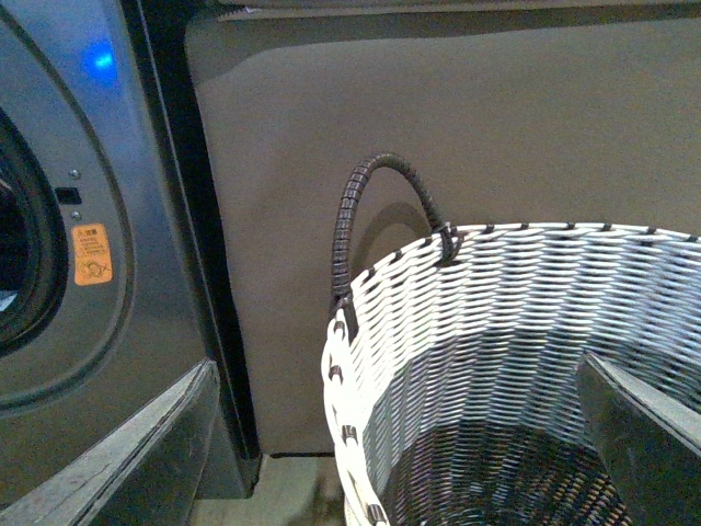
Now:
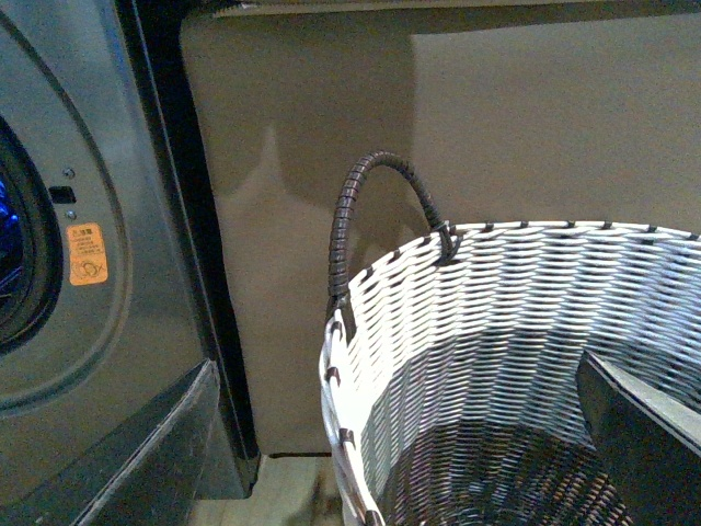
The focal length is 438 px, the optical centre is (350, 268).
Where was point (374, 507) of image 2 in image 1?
[376, 502]
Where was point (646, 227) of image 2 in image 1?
[646, 229]
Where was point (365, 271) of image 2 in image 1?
[367, 271]
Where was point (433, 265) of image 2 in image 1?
[434, 266]
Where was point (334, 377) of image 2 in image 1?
[337, 375]
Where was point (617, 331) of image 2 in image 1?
[616, 332]
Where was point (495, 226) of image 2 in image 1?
[496, 227]
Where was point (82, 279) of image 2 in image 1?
[87, 279]
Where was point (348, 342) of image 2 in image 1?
[351, 341]
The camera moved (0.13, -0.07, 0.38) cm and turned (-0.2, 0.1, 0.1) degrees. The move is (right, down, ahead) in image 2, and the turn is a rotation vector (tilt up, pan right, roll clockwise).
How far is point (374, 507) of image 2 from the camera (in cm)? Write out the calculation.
Same point in image 1: (376, 502)
Lens distortion: small
With the camera's turn undone = (376, 502) rotated by (0.2, -0.1, -0.1) degrees = (376, 500)
Parallax in y = 500 - 507 = -7 px, too small to triangulate
Depth by eye ≈ 17.8 cm
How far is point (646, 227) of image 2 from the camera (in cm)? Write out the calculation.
Same point in image 1: (646, 229)
Lens distortion: small
With the camera's turn undone = (646, 229) rotated by (0.2, -0.1, -0.1) degrees = (645, 227)
Parallax in x = 645 - 646 = -1 px, too small to triangulate
Depth by eye ≈ 39.8 cm
